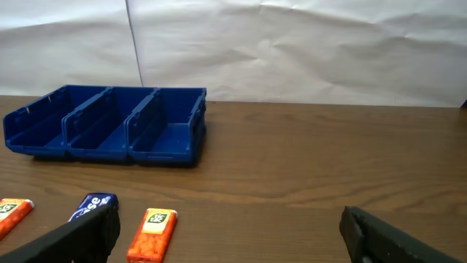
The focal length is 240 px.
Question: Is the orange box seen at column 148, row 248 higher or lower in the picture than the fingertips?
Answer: lower

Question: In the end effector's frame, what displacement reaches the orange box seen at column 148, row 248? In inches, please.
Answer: 3.5 left / 5.8 down / 3.4 forward

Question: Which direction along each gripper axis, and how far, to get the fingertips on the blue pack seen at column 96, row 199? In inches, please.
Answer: 6.8 left / 5.5 down / 5.8 forward

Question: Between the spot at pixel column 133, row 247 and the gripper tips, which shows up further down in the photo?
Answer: the spot at pixel column 133, row 247

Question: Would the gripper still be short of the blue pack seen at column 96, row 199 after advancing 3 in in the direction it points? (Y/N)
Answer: Y

